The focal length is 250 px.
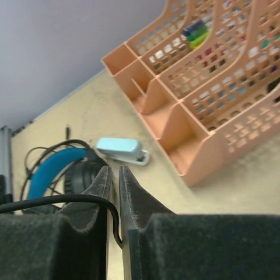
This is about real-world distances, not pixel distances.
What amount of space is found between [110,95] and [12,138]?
1.094ft

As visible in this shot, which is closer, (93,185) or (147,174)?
(93,185)

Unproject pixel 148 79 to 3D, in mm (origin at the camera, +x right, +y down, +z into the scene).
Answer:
(17, -125, 530)

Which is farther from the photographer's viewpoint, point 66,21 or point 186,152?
point 66,21

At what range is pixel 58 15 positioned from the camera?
0.614m

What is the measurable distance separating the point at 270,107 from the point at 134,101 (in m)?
0.277

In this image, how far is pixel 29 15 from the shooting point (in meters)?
0.587

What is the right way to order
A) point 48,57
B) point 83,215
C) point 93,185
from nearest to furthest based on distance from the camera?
point 83,215 < point 93,185 < point 48,57

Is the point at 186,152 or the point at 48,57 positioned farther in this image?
the point at 48,57

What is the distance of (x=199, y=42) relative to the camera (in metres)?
0.494

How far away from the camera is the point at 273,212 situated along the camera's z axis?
1.119 feet

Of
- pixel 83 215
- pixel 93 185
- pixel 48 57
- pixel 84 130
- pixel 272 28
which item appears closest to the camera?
pixel 83 215

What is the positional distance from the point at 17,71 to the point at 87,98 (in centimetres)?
20.7

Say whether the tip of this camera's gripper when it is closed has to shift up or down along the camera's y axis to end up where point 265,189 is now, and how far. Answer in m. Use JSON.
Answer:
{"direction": "down", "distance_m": 0.051}

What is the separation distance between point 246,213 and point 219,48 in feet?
0.930

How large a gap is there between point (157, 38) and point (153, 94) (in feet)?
0.603

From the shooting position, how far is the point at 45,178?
0.514 meters

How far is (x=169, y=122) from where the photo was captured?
41.1 centimetres

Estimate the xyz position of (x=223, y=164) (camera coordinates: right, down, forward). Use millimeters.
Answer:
(126, 38, 400)

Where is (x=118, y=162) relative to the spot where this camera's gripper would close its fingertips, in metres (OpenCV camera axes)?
(-0.028, 0.025, 0.344)

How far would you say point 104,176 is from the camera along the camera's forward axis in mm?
120

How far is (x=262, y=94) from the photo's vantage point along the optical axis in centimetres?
44.0

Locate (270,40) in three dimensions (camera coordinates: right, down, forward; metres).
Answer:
(0.192, -0.148, 0.391)

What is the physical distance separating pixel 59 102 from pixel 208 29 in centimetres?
42.9

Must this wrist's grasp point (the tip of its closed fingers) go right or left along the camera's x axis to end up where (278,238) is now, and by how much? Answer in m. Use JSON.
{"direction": "right", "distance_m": 0.032}

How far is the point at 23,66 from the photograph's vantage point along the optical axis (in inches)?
25.85

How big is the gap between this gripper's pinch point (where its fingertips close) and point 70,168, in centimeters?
27.8
